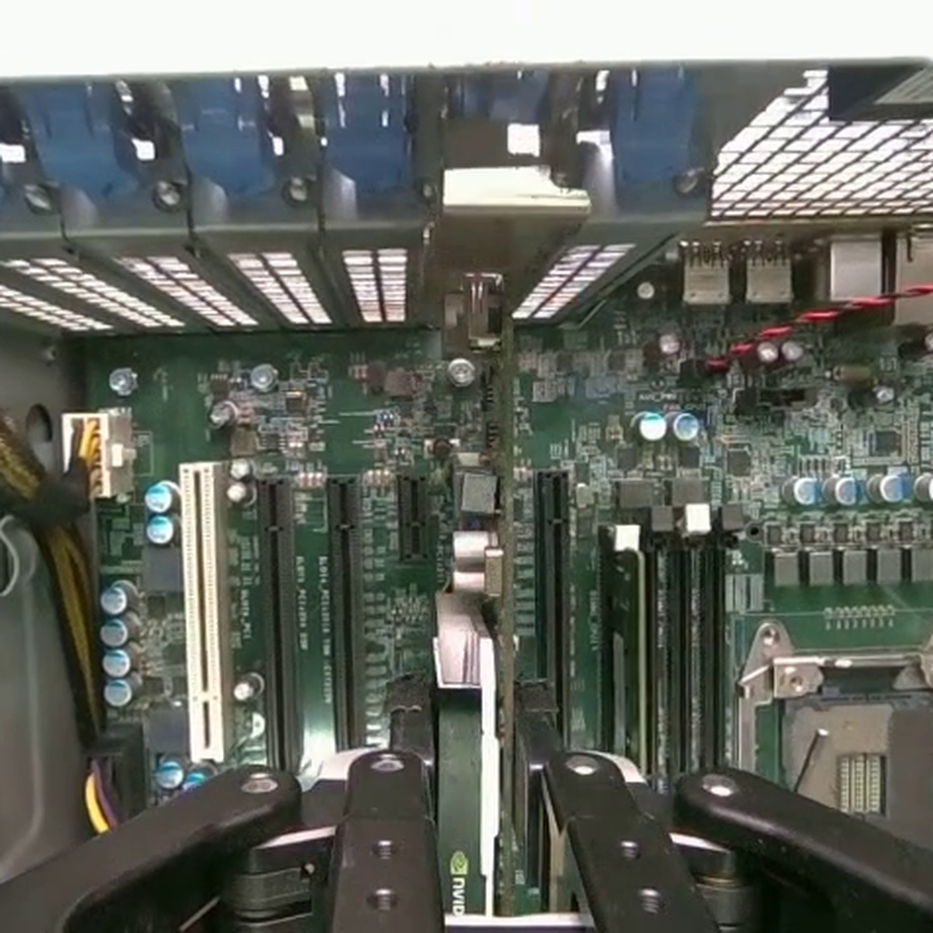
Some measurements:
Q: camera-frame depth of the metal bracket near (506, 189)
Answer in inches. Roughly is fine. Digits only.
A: 5
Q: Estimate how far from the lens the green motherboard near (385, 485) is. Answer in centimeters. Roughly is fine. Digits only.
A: 23
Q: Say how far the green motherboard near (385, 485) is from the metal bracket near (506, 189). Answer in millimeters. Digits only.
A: 125
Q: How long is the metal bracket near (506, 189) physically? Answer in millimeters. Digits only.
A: 23
